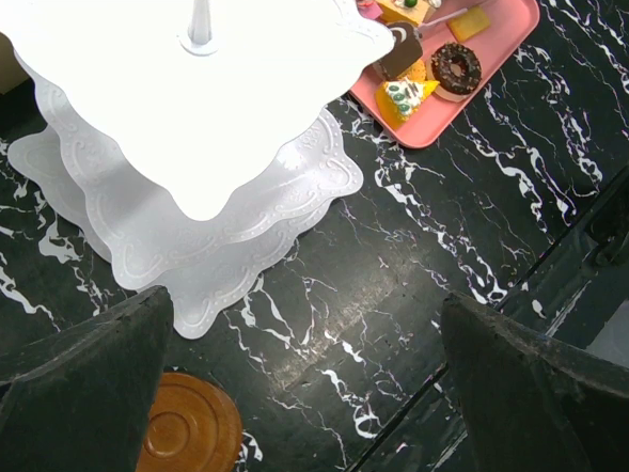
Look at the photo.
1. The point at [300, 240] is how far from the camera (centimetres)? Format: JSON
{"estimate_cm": 49.7}
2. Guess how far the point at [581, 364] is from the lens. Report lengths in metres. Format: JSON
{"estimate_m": 0.085}
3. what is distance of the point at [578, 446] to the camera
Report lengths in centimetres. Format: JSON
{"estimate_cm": 7.3}
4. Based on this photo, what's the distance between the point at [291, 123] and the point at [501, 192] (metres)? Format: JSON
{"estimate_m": 0.428}
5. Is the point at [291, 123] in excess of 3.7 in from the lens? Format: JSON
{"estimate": true}
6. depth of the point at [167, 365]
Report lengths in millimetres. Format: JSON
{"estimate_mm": 442}
